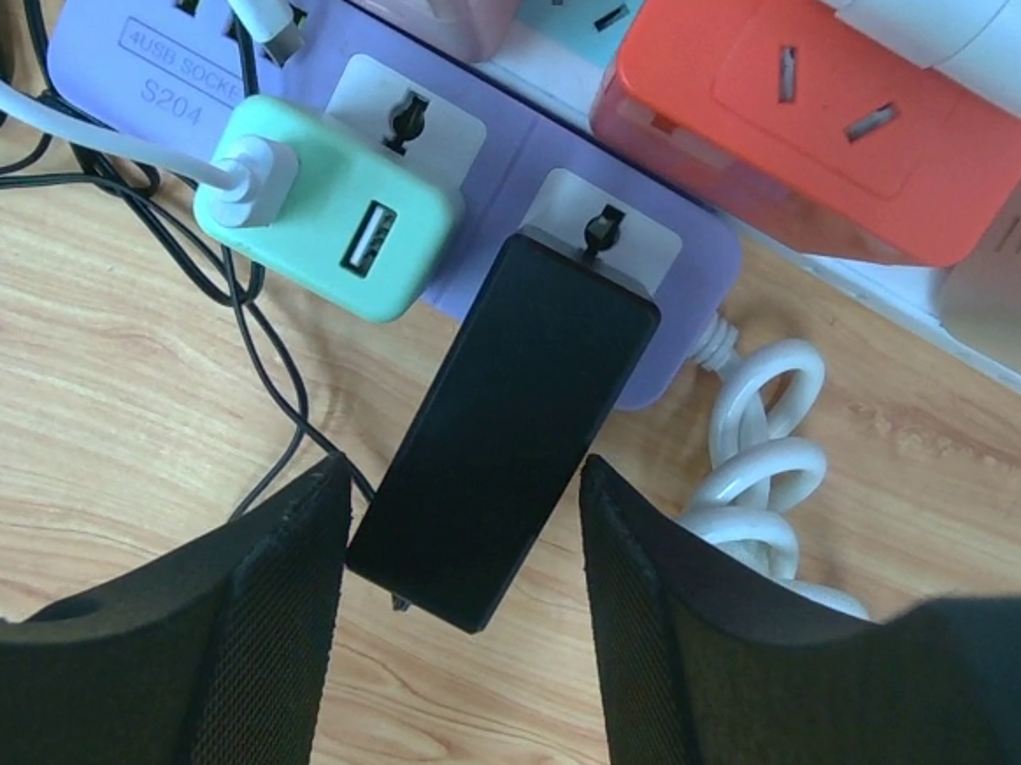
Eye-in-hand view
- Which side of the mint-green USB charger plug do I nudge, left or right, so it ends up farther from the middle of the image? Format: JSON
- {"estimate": "right"}
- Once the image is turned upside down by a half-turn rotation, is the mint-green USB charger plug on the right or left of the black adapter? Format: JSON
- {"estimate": "right"}
